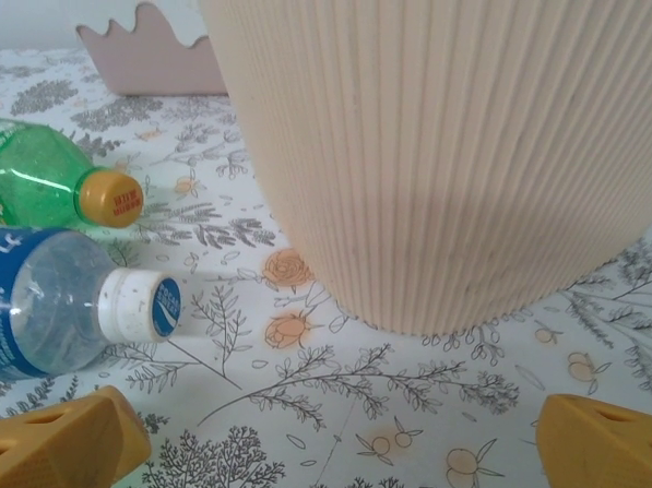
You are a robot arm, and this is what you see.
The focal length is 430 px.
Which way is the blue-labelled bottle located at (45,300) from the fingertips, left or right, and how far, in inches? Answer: 4.2 inches left or so.
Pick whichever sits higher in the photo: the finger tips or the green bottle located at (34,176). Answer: In the photo, the green bottle located at (34,176) appears higher than the finger tips.
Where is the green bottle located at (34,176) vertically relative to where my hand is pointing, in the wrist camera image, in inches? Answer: It's 0.5 inches up.
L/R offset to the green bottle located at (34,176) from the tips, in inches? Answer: 6.0 inches left, more or less.
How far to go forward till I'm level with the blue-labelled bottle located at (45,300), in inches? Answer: 2.7 inches along the approach axis.
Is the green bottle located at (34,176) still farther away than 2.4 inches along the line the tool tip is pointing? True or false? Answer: true
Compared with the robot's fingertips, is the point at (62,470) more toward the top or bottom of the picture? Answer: The point at (62,470) is nearer the bottom of the picture than the robot's fingertips.
